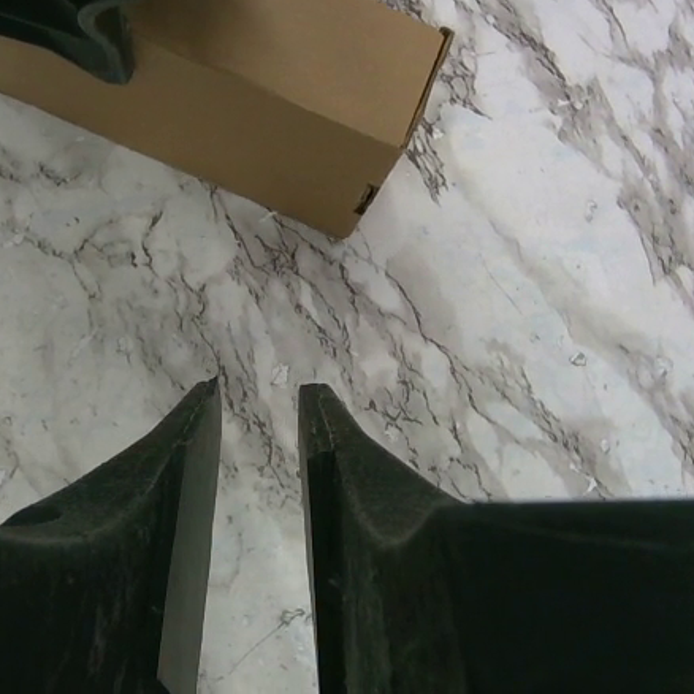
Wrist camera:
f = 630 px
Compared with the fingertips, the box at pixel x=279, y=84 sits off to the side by 0.006 meters to the right.
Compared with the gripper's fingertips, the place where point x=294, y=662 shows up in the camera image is lower.
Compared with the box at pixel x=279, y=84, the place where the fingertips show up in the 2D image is lower.
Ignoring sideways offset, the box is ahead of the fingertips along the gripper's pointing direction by 0.107 meters.
